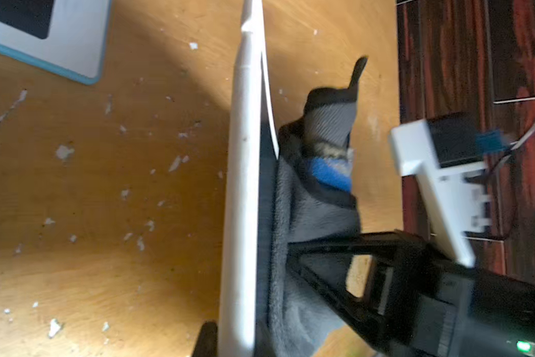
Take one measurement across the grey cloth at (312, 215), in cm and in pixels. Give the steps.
Real size: about 5.8 cm
Edges: (274, 213), (359, 219)
Size in the image = sqrt((359 - 274)^2 + (219 - 213)^2) = 85 px
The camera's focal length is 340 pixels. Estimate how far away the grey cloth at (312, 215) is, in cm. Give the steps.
Distance = focal length * real size / size in the image = 340 * 5.8 / 85 = 23.2 cm
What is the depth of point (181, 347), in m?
0.226
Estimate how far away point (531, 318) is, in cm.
18.2
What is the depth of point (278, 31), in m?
0.340
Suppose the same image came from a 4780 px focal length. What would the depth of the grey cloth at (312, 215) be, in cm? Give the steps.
Distance = focal length * real size / size in the image = 4780 * 5.8 / 85 = 326.2 cm
